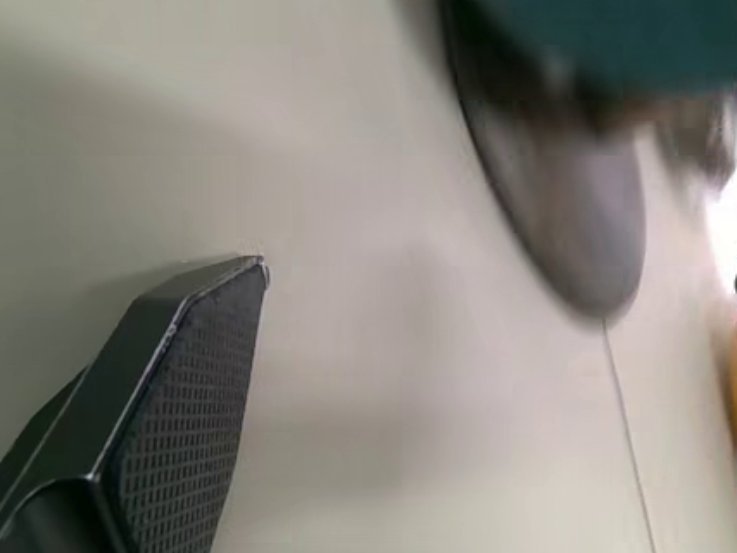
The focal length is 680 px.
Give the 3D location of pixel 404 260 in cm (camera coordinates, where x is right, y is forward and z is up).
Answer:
(0.8, 15.1, 0.4)

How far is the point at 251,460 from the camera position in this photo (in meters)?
0.100

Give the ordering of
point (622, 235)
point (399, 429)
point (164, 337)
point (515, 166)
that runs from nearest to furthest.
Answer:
point (164, 337)
point (399, 429)
point (515, 166)
point (622, 235)

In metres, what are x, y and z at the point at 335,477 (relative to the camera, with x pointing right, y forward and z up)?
(-0.005, 0.115, -0.033)

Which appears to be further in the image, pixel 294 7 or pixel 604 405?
pixel 604 405

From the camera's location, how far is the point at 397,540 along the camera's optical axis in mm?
125

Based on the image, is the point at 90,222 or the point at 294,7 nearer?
the point at 90,222

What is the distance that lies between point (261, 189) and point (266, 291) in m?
0.018

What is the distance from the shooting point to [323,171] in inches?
5.25

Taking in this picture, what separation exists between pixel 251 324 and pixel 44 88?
0.135ft

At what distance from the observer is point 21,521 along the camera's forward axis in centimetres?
5.5

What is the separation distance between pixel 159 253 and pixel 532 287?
142mm

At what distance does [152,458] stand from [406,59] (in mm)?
134

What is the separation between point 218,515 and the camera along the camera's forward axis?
8.0 cm

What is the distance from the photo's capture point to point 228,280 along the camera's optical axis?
0.286 ft

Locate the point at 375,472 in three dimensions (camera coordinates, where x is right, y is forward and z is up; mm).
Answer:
(1, 125, -35)

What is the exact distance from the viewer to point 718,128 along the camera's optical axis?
0.444 m

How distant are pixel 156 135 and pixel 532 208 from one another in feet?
0.421

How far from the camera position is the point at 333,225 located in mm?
132

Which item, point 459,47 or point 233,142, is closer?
point 233,142

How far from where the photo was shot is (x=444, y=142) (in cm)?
18.2

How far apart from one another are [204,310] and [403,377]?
6.9 centimetres

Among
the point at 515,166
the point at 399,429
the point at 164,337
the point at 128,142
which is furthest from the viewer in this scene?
the point at 515,166
